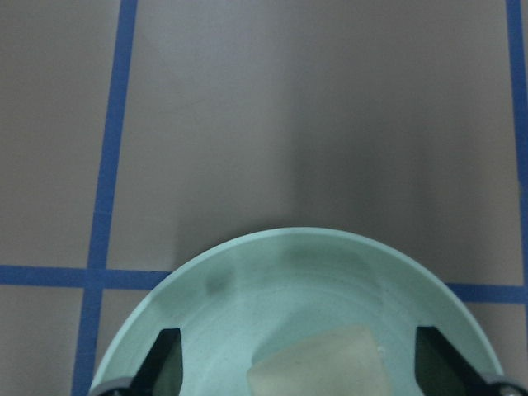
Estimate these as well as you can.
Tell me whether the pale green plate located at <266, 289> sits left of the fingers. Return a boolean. True
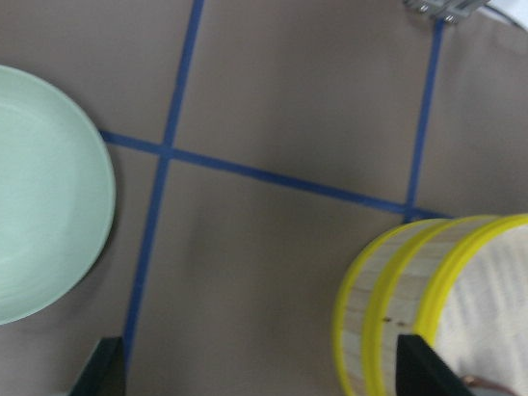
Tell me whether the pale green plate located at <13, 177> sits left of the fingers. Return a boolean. True
